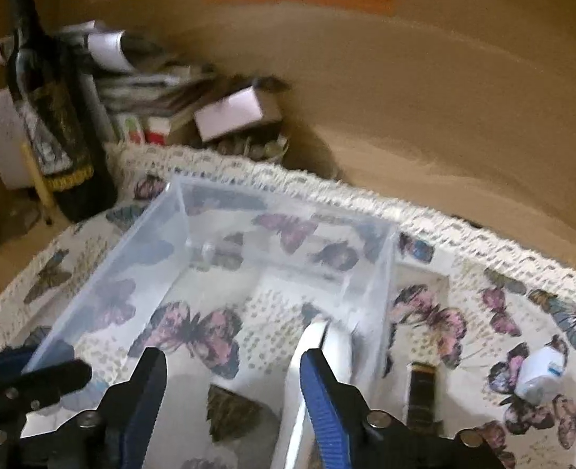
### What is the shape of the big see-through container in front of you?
Rectangular, like an open box

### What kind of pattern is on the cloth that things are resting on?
The cloth is pale with a pattern of dark butterfly-like shapes.

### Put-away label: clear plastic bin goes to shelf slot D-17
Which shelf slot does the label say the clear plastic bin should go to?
The label says it should go to shelf slot D-17.

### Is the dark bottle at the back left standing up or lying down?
The dark bottle is standing upright.

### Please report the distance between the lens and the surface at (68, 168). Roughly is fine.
271 mm

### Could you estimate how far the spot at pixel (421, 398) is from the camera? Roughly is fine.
183 mm

